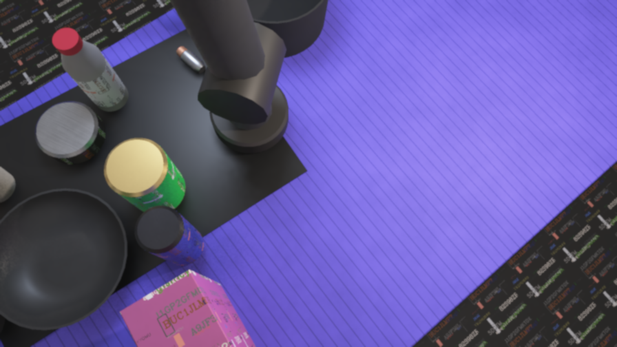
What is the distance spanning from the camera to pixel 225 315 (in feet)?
1.55

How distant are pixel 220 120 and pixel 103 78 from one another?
159 millimetres

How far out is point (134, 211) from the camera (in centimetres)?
63.1

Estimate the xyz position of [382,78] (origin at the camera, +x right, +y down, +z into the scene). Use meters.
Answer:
(0.116, -0.149, 0.714)

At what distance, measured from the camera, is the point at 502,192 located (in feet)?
2.19

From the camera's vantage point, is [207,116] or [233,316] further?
[207,116]

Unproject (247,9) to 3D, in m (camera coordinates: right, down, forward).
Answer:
(-0.059, -0.159, 0.441)

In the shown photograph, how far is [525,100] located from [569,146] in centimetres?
9.5

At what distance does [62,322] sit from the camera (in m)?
0.55

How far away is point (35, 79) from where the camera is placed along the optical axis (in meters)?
1.57

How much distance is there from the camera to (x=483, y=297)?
4.691 ft

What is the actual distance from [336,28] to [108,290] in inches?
20.14

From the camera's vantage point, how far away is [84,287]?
59.4 centimetres

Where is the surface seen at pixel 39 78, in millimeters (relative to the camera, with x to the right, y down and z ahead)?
(-931, -330, 1574)

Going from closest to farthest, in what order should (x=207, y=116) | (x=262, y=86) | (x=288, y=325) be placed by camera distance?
(x=262, y=86)
(x=288, y=325)
(x=207, y=116)

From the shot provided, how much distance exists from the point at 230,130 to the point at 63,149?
22.5 centimetres

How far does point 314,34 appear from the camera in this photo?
700mm

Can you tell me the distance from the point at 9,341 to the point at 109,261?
15.2 centimetres

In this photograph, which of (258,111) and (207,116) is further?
(207,116)

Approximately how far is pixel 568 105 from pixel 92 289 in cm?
74.7

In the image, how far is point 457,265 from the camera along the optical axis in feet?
2.08

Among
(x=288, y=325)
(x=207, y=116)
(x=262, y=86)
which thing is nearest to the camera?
(x=262, y=86)
